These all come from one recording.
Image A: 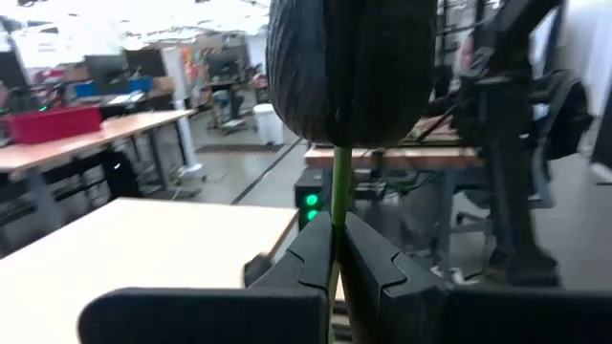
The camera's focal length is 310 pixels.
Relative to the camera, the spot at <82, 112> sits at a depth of 8.2 ft.
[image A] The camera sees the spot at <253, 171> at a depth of 12.2 ft.
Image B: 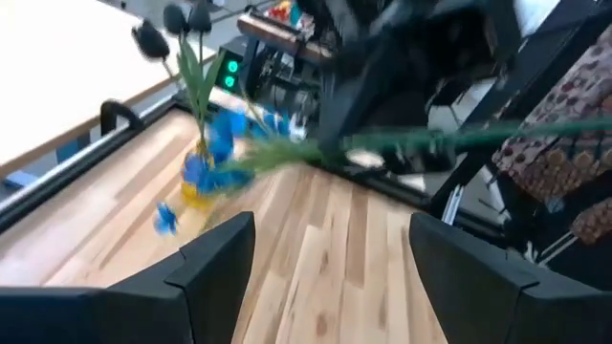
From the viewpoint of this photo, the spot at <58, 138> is 1.9 ft away.
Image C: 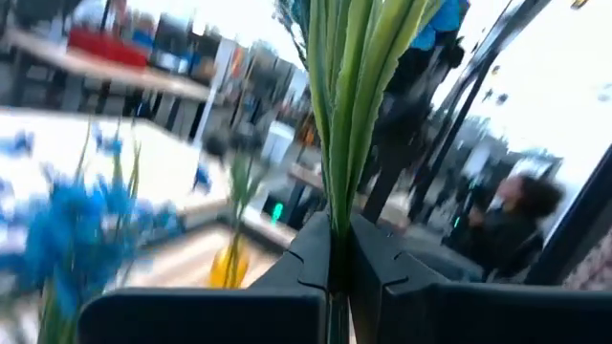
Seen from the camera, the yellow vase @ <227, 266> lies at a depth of 1.8 ft.
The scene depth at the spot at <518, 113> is 10.8 ft.
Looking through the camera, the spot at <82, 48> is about 8.7 ft away.
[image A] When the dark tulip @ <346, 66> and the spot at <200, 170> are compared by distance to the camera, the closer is the dark tulip @ <346, 66>.
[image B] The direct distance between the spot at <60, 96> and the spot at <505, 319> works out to 2.8 ft.
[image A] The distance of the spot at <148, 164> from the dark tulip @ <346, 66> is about 13.3 ft.
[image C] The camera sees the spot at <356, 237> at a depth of 0.3 ft.
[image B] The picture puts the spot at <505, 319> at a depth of 0.2 ft.
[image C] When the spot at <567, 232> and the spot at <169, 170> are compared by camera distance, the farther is the spot at <169, 170>.
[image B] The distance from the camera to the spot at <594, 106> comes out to 8.0 ft.
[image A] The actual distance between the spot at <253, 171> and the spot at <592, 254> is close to 10.1 ft.
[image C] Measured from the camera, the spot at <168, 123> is 11.9 ft away.
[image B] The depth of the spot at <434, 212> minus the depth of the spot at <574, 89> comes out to -6.4 ft.
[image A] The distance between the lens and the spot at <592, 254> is 6.4 ft.
